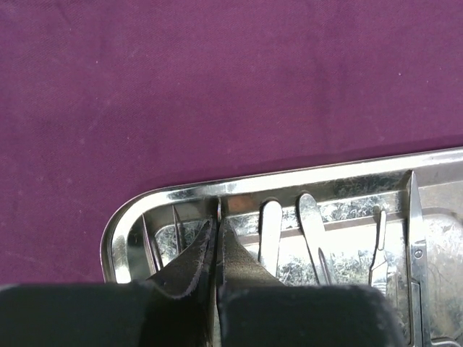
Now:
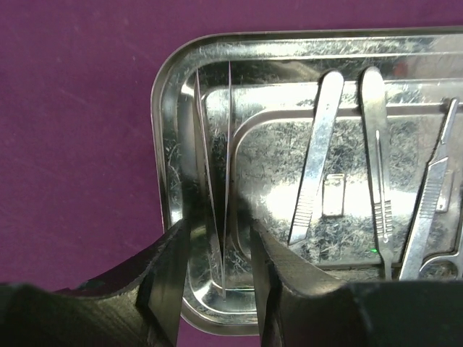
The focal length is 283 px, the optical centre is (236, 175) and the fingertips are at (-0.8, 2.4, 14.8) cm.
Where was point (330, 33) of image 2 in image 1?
[264, 171]
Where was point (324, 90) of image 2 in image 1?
[265, 216]
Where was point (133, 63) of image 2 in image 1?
[80, 216]
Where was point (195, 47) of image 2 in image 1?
[140, 196]
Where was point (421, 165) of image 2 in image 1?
[365, 270]
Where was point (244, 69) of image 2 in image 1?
[188, 208]
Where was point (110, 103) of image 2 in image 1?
[60, 255]
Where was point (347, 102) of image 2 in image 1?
[288, 224]
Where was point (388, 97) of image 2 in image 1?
[324, 216]
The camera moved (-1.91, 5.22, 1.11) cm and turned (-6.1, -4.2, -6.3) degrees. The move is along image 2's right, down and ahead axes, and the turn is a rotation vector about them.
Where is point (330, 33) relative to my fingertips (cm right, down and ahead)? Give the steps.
In image 1: (264, 171)
Lens distortion: small
Without the rotation = (264, 171) rotated by (6.1, 4.2, 6.3) degrees = (287, 145)
Parallax in y = 145 - 33 = 112 px
Pixels from centre = 145 - 175 = -30 px
Depth = (focal length · move down - pixels from centre · move ahead) / parallax = (283 · 5.22 - (-30) · 1.11) / 112 = (1477.26 - (-33.3)) / 112 = 1510.56 / 112 = 13.5 cm
Right of the camera = (x - centre x) · depth / focal length = (330 - 236) · 13.5 / 283 = 4.5 cm
Down from the camera = (y - centre y) · depth / focal length = (33 - 175) · 13.5 / 283 = -6.8 cm
Offset = (right, down, depth) - fingertips = (4.5, -6.8, 13.5) - (-0.8, 2.4, 14.8) = (5.3, -9.2, -1.3) cm
Would closing now pinch that exact spot? no
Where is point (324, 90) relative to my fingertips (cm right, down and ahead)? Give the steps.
In image 1: (265, 216)
Lens distortion: small
Without the rotation = (265, 216) rotated by (6.1, 4.2, 6.3) degrees = (283, 190)
Parallax in y = 190 - 90 = 100 px
Pixels from centre = 190 - 175 = 15 px
Depth = (focal length · move down - pixels from centre · move ahead) / parallax = (283 · 5.22 - 15 · 1.11) / 100 = (1477.26 - 16.65) / 100 = 1460.61 / 100 = 14.6 cm
Right of the camera = (x - centre x) · depth / focal length = (324 - 236) · 14.6 / 283 = 4.5 cm
Down from the camera = (y - centre y) · depth / focal length = (90 - 175) · 14.6 / 283 = -4.4 cm
Offset = (right, down, depth) - fingertips = (4.5, -4.4, 14.6) - (-0.8, 2.4, 14.8) = (5.3, -6.8, -0.2) cm
Would closing now pinch that exact spot? no
